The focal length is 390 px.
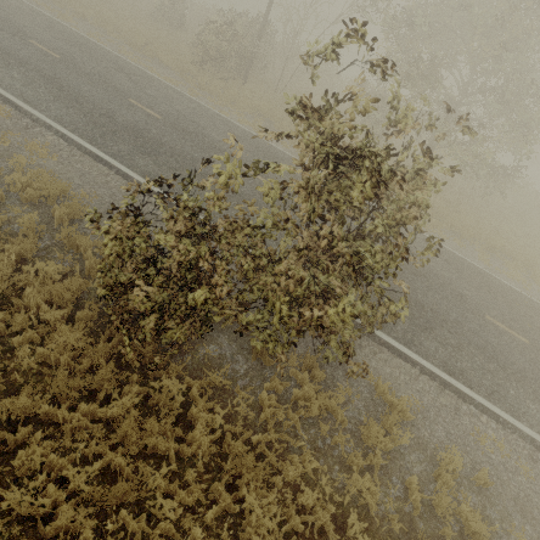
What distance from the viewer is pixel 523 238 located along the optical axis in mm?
19186

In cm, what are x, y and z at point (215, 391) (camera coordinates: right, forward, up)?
(-94, 773, -220)

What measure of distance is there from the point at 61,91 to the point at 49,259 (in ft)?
26.5

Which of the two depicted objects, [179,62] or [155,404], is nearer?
[155,404]

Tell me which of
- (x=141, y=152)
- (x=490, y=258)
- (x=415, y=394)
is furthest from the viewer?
(x=490, y=258)

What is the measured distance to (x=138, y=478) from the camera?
5.91 metres

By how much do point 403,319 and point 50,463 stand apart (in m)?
5.72

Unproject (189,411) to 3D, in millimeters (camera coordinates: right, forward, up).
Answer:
(-1316, 7180, -2370)

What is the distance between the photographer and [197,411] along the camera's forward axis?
712cm

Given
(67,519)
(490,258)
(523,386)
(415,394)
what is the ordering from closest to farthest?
(67,519), (415,394), (523,386), (490,258)

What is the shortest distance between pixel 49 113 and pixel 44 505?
432 inches

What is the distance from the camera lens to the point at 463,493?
7618 mm

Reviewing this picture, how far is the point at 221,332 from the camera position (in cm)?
863

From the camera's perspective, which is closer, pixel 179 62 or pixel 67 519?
pixel 67 519

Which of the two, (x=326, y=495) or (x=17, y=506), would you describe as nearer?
(x=17, y=506)

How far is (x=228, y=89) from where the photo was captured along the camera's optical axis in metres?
20.0

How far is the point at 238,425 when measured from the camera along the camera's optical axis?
7307 mm

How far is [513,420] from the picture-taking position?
364 inches

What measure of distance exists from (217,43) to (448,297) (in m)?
17.9

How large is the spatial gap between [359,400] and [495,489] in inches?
125

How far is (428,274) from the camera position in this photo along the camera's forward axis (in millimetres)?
12813

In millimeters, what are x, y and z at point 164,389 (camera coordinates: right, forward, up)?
(-1712, 7107, -1971)

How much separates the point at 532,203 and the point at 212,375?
24.2 meters
